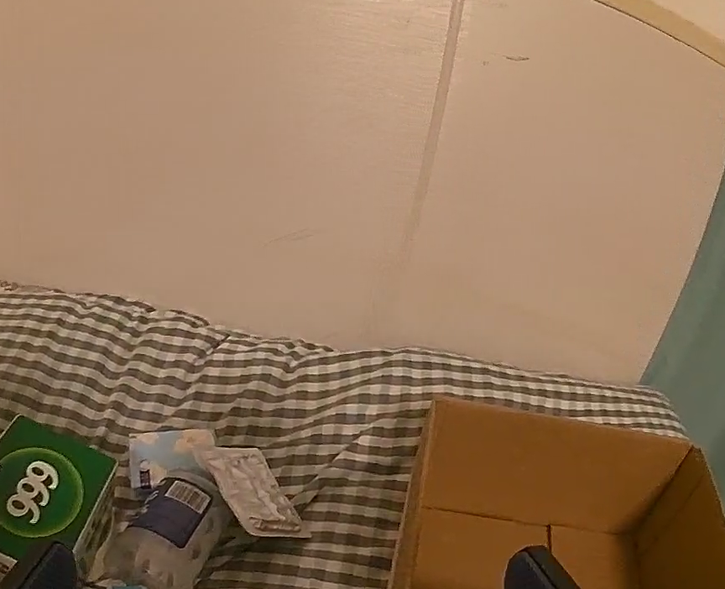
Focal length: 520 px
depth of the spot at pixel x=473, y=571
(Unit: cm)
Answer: 32.6 centimetres
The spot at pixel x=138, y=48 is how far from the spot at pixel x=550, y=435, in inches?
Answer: 18.5 inches
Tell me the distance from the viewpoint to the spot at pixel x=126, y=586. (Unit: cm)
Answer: 24.2 centimetres
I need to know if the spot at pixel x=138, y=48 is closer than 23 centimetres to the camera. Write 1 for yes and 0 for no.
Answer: 0
